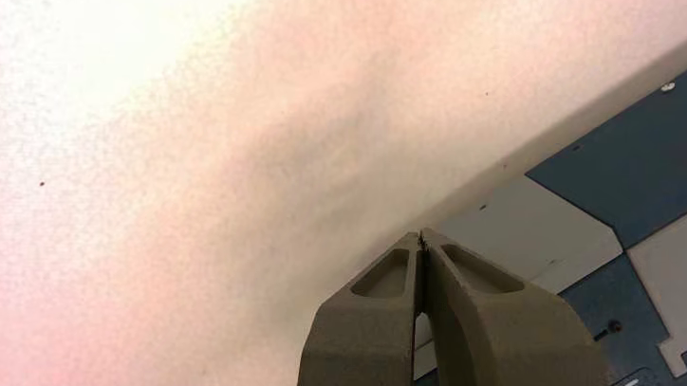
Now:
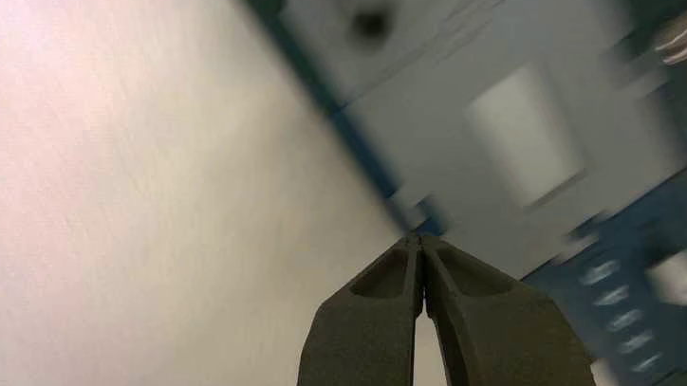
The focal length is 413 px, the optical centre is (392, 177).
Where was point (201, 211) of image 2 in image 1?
hidden
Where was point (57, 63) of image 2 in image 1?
[204, 229]
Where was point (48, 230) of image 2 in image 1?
[173, 377]
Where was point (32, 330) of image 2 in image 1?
out of view
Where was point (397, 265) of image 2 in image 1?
on the gripper
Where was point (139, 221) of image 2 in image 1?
[258, 374]
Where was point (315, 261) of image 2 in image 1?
out of view
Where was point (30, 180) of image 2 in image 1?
[164, 331]
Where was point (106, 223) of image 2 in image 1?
[227, 374]
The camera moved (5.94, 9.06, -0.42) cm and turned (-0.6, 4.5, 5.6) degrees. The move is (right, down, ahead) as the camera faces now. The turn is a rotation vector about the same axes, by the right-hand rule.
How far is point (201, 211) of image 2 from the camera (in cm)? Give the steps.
Match in image 1: hidden, so can't triangulate
Depth ≈ 23.0 cm
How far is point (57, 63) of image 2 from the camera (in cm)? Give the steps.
Match in image 1: (204, 229)
Lens distortion: small
Without the rotation = (204, 229) rotated by (0.6, -4.5, -5.6) degrees = (170, 247)
Shift in y = 247 − 63 = 184 px
Pixels from centre = 247 − 177 = 70 px
Depth = (focal length × move down − pixels from centre × move ahead) ÷ shift = (413 × 9.06 − 70 × (-0.42)) ÷ 184 = (3741.78 − (-29.4)) ÷ 184 = 3771.18 ÷ 184 = 20.5 cm
